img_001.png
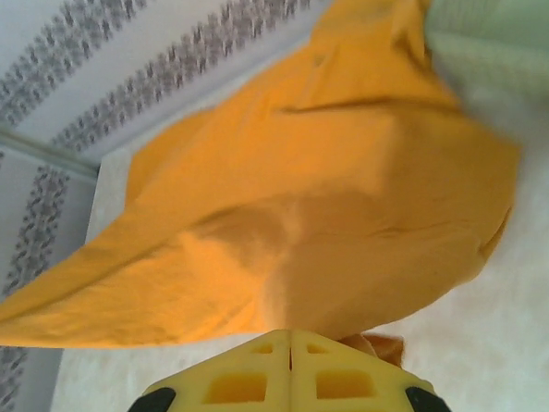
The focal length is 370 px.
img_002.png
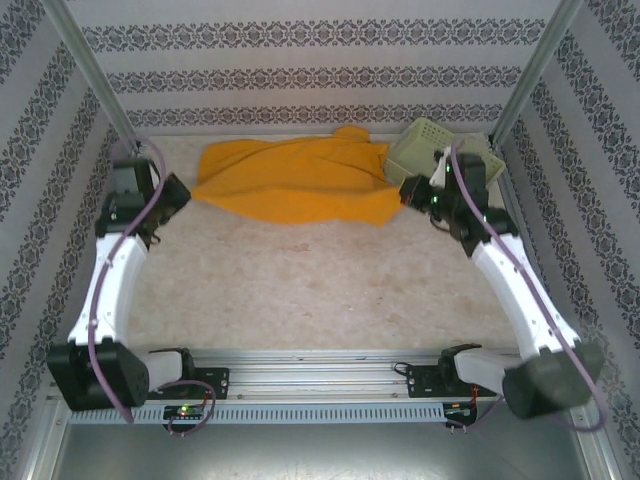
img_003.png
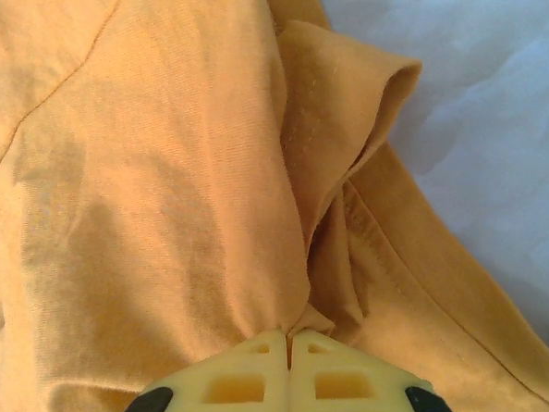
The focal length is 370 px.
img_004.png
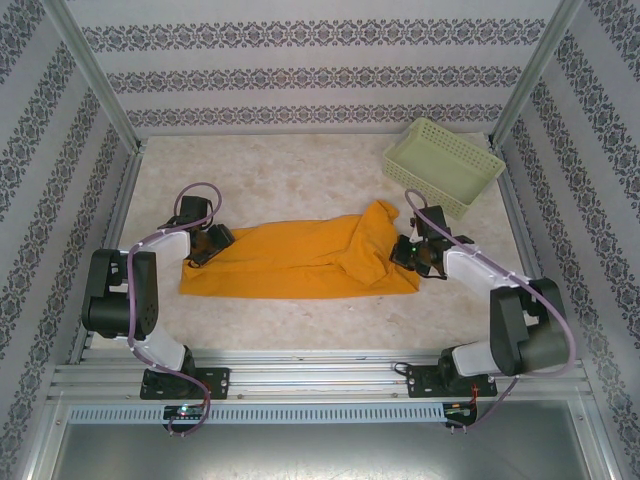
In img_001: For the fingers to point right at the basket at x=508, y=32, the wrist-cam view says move up.
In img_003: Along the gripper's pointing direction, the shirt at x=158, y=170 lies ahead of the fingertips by 3.1 cm.
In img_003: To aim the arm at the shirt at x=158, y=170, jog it 3.7 cm left and 3.7 cm up.
